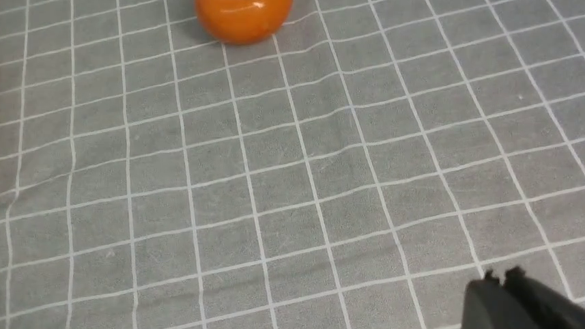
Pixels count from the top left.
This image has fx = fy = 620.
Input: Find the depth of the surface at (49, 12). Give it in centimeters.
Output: It's 63.9 cm away.
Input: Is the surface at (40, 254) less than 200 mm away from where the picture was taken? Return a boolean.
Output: false
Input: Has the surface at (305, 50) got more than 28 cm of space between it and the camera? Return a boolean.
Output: true
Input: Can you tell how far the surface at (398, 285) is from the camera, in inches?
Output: Estimated at 16.8 in.
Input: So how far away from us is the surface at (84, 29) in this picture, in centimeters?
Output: Estimated at 61.7 cm.
